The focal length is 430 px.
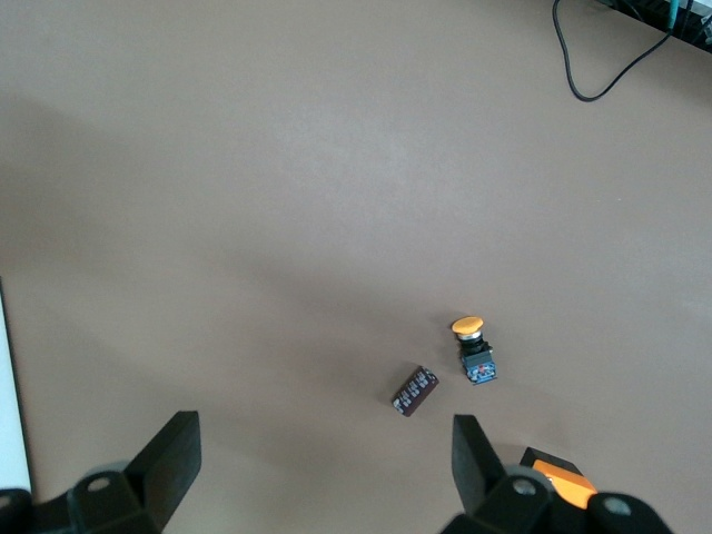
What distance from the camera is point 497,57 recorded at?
51.9cm

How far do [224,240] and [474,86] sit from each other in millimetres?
367

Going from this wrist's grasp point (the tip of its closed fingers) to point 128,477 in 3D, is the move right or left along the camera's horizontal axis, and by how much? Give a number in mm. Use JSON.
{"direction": "left", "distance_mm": 51}

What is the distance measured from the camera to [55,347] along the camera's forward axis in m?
0.574

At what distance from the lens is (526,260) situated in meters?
0.548

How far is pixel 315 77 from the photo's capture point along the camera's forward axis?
0.526 m

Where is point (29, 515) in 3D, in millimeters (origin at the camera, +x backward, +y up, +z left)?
(-100, -58, 77)

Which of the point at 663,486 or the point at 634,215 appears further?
the point at 663,486

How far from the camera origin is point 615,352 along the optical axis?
56.0cm

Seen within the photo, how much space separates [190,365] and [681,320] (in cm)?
64.6

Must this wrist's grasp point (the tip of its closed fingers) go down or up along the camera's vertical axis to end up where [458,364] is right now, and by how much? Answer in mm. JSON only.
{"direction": "down", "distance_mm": 66}

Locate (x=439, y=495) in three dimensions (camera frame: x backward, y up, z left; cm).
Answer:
(-58.8, -31.2, -11.2)

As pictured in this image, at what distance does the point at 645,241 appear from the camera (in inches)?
21.33

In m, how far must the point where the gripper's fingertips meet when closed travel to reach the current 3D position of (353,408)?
0.432

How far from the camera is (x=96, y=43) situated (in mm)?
527

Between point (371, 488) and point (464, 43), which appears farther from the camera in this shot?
point (371, 488)

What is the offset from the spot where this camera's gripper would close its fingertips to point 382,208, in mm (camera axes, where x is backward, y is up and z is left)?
(-380, 136, -40)

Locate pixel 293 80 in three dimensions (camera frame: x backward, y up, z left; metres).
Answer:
(-0.527, 0.231, 0.081)

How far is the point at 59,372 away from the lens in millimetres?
578

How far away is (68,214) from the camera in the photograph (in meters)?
0.552

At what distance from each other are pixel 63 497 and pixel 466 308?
49.8 centimetres

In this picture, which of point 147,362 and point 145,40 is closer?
point 145,40

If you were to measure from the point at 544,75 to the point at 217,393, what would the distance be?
22.94 inches

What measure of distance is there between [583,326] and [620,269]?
8.6 cm

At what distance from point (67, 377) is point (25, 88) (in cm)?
37.7
